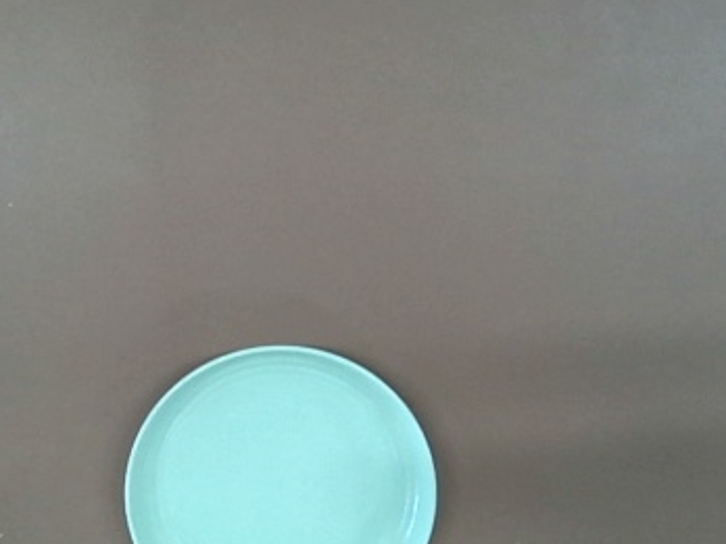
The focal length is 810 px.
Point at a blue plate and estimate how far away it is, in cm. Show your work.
Pixel: (280, 478)
Edge pixels: (126, 493), (434, 493)
Apparent span = 434 - 126 = 308 px
Physical span ≈ 19.8 cm
Distance = focal length × physical span / apparent span = 810 × 19.8 / 308 = 52.1 cm
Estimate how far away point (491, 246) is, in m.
0.513
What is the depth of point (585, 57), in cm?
49.4
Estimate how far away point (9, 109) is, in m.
0.505
